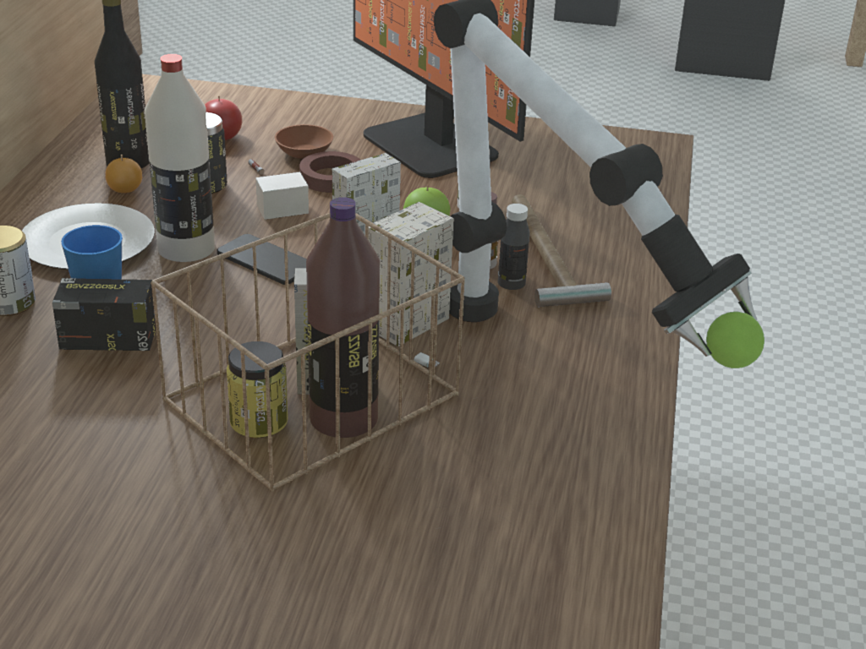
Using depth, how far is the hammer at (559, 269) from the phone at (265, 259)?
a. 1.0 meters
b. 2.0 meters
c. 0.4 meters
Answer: c
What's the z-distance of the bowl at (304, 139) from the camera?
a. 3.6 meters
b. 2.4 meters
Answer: b
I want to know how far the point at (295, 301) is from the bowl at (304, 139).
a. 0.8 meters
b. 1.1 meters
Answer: a
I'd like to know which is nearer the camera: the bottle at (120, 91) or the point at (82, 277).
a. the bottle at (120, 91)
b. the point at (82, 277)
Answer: b
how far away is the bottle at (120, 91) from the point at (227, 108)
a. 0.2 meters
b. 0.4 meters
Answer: a
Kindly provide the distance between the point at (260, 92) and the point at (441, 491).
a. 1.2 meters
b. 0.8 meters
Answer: a
